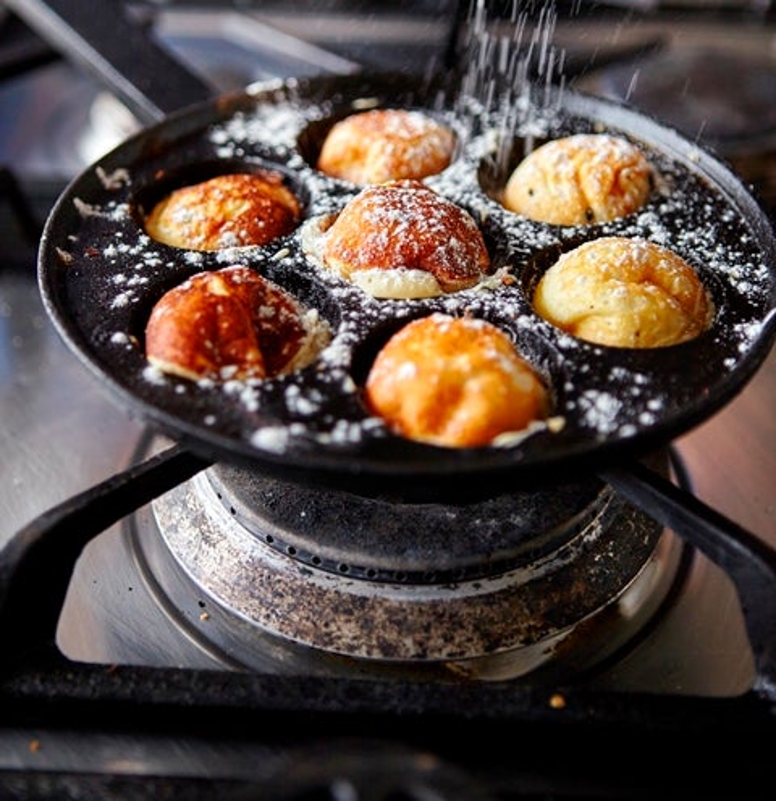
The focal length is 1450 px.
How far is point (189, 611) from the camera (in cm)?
39.8
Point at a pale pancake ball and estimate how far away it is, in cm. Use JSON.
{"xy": [624, 294], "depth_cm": 37.2}
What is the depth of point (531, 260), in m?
0.393
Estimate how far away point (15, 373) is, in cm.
49.6
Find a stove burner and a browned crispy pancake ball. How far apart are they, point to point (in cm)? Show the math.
Stove burner: at (406, 577), depth ≈ 38.5 cm
Browned crispy pancake ball: at (231, 328), depth ≈ 35.8 cm
Gap in the image plane ≈ 7.8 cm
Depth gap = 38.5 - 35.8 = 2.7 cm
Straight-line distance = sqrt(gap in the image plane^2 + depth gap^2) = sqrt(7.8^2 + 2.7^2) = 8.3 cm
